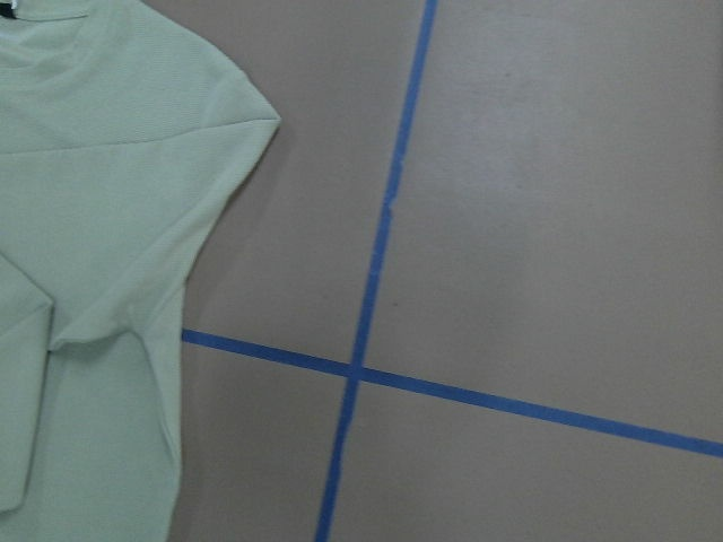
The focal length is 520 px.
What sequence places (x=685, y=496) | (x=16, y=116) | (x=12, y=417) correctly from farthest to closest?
(x=16, y=116) → (x=12, y=417) → (x=685, y=496)

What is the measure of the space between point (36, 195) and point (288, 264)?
0.22 m

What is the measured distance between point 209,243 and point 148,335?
8.6 cm

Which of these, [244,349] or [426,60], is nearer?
[244,349]

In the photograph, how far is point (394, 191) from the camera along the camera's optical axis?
0.42 meters

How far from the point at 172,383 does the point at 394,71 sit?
30.9 cm

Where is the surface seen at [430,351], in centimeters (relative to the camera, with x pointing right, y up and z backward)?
(5.2, -6.3, -39.8)

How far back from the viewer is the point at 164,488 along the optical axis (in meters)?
0.39

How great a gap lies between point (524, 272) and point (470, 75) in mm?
172

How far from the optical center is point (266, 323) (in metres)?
0.41

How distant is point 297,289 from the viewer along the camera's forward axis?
41.2 centimetres

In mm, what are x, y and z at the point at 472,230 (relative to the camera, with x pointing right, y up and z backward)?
(87, 30, -413)

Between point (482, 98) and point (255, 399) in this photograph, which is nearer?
point (255, 399)

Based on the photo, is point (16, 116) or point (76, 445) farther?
point (16, 116)

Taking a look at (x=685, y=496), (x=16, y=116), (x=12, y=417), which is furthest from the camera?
(x=16, y=116)

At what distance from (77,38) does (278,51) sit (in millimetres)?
182

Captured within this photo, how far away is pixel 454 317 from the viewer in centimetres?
40.2

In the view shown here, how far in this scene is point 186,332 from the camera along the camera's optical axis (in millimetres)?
410

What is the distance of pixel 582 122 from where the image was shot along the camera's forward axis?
42.5 centimetres

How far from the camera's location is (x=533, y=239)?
1.344 ft

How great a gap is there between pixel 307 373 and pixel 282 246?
10.2cm

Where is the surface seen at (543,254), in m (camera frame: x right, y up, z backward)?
(0.141, 0.011, -0.407)

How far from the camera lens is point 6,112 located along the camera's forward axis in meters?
0.45
